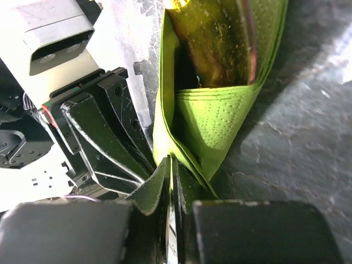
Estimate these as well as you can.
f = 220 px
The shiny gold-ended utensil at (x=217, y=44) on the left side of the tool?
No
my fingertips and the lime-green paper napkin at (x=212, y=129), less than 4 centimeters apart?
No
